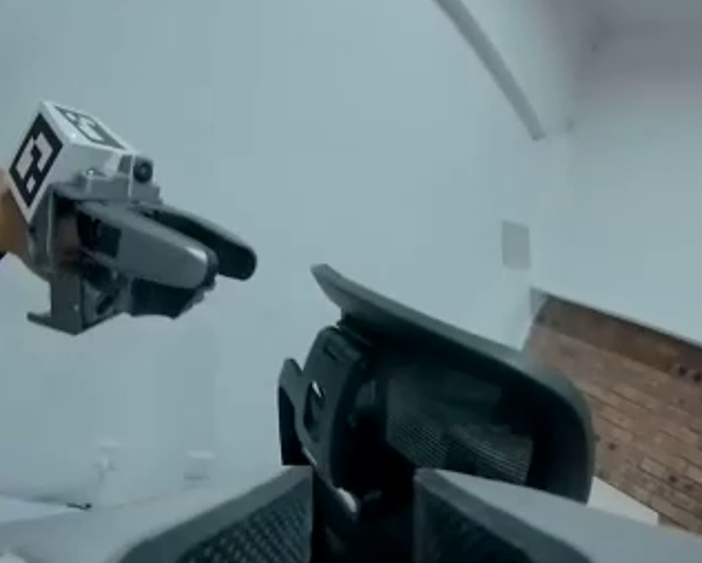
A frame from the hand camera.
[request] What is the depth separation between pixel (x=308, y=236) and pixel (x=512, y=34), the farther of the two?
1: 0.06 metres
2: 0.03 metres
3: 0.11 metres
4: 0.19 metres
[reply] 4: 0.19 metres
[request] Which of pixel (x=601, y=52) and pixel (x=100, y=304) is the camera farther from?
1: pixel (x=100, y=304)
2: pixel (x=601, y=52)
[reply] 2: pixel (x=601, y=52)
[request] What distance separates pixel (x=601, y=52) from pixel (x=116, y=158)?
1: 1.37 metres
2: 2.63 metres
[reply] 2: 2.63 metres
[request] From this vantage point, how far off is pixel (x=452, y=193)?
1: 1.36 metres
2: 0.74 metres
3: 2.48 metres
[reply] 1: 1.36 metres
